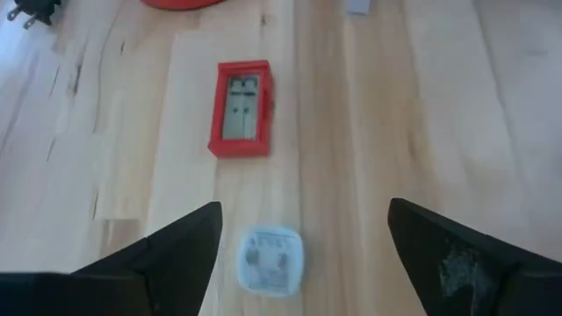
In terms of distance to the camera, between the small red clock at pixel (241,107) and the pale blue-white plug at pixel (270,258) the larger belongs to the small red clock.
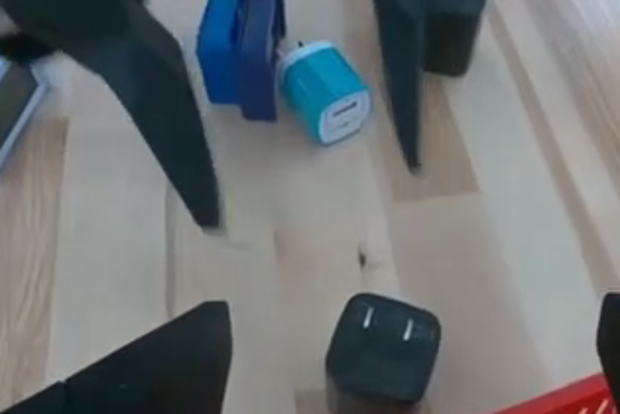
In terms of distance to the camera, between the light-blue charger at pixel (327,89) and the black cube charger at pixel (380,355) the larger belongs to the light-blue charger.
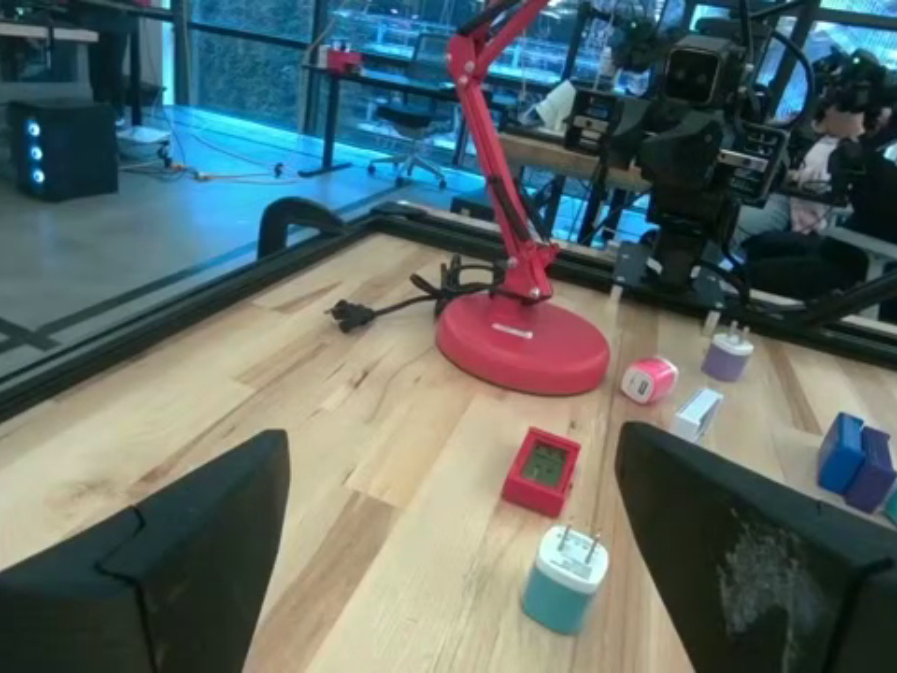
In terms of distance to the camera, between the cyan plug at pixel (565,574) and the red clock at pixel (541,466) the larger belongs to the red clock.
